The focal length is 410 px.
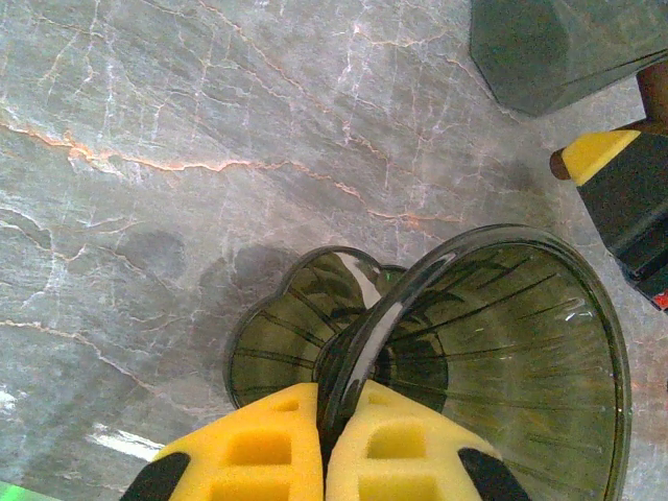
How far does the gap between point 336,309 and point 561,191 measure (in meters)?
0.212

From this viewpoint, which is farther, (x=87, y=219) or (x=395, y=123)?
(x=395, y=123)

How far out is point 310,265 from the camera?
14.8 cm

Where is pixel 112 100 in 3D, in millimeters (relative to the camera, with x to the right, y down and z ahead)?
(-91, -63, 170)

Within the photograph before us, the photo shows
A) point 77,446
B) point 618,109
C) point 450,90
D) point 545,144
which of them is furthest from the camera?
point 618,109

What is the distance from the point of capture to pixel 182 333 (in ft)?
0.592

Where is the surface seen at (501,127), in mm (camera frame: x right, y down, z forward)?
(108, -78, 256)

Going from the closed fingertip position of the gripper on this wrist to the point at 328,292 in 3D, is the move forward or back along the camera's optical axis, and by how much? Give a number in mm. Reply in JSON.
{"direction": "forward", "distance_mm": 52}

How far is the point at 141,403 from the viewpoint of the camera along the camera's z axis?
174 mm

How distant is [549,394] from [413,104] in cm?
16.4

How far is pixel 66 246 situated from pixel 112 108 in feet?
0.198

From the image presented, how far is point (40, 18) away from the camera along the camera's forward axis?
16.0 cm

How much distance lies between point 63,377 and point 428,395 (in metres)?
0.142

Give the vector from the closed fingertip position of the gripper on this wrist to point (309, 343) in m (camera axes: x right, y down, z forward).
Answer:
(-0.008, -0.002, 0.051)

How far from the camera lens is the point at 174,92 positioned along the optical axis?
180mm

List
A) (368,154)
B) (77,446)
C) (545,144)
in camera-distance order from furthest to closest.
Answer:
1. (545,144)
2. (368,154)
3. (77,446)

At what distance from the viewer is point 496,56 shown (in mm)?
239

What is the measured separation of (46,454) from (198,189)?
0.401ft

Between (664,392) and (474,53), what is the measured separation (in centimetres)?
30.2

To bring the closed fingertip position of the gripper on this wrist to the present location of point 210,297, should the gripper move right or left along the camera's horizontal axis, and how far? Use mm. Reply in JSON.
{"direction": "left", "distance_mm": 55}

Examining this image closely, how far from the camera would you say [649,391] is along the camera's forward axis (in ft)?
1.032

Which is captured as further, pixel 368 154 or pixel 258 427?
pixel 368 154

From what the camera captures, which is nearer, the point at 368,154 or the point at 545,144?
the point at 368,154

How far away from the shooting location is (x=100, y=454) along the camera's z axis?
0.167 m

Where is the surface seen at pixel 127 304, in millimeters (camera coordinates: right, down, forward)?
(-85, 22, 172)

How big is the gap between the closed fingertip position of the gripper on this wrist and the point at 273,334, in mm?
54

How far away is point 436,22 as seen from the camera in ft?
0.777
